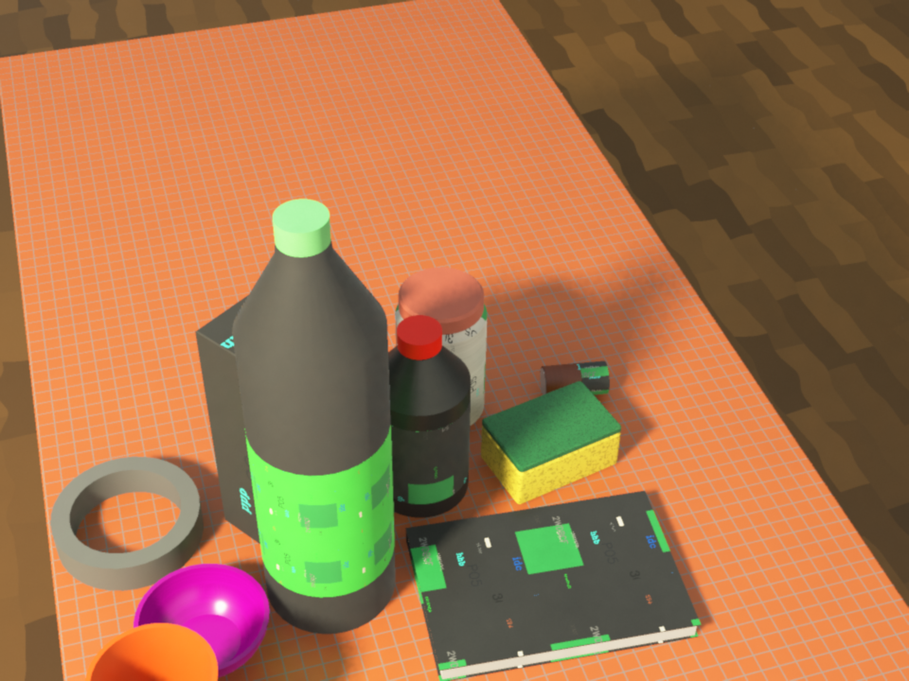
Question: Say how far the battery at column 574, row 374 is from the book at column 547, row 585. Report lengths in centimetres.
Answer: I get 19.7 cm.

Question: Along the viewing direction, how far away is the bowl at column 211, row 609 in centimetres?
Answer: It's about 90.2 cm away.

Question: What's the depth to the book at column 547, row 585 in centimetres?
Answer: 90.9 cm, roughly.

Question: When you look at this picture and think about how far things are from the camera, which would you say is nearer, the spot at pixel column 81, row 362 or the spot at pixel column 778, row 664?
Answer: I'd say the spot at pixel column 778, row 664.

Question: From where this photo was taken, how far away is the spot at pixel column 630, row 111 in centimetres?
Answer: Around 268.6 cm.

